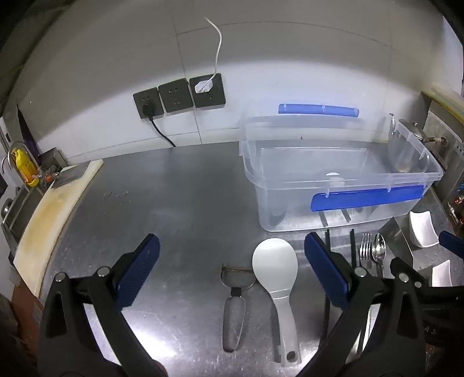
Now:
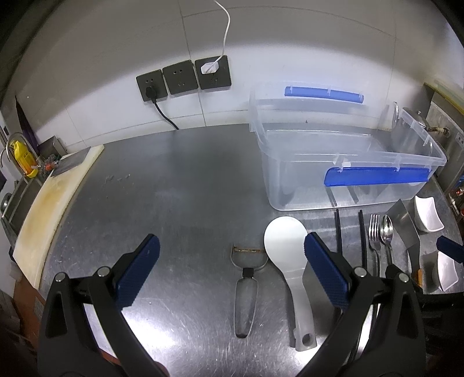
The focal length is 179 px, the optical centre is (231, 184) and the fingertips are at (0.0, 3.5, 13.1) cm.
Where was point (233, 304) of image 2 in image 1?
[221, 320]
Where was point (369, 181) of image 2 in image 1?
[358, 203]
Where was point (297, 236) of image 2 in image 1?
[285, 257]
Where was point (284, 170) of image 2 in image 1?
[271, 195]
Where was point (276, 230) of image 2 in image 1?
[264, 252]
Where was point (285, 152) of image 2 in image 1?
[272, 180]
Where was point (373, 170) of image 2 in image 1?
[363, 193]
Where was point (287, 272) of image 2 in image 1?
[274, 292]
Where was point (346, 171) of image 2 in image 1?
[334, 196]
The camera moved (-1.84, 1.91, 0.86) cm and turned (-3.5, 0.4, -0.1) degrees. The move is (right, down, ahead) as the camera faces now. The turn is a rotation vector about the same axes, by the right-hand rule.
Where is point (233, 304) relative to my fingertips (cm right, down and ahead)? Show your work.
Match in image 1: (221, 320)
Lens distortion: too large to triangulate
Estimated depth: about 20.7 cm
Right of the camera: about 0.3 cm
Down from the camera: about 16.5 cm
Offset = (right, down, depth) - fingertips = (0.3, 16.5, 20.7) - (0.0, 3.5, 13.1) = (0.3, 13.0, 7.6) cm
Would the fingertips close on that exact spot? no
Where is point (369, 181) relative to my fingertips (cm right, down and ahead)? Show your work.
Match in image 1: (358, 203)
Lens distortion: too large to triangulate
Estimated depth: about 19.3 cm
Right of the camera: about 19.0 cm
Down from the camera: about -0.5 cm
Offset = (right, down, depth) - fingertips = (19.0, -0.5, 19.3) - (0.0, 3.5, 13.1) = (19.0, -4.0, 6.2) cm
Would the fingertips close on that exact spot? no
